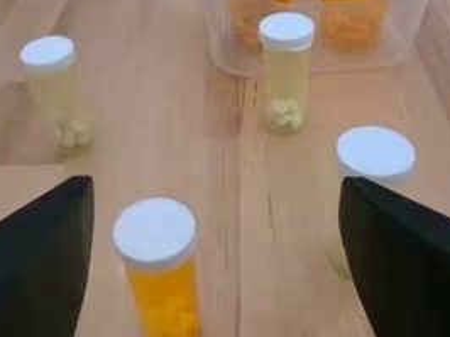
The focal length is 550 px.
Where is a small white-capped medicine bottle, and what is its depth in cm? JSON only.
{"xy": [154, 224], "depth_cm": 16.6}
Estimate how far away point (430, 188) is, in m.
0.247
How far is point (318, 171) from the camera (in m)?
0.262
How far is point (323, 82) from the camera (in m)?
0.319
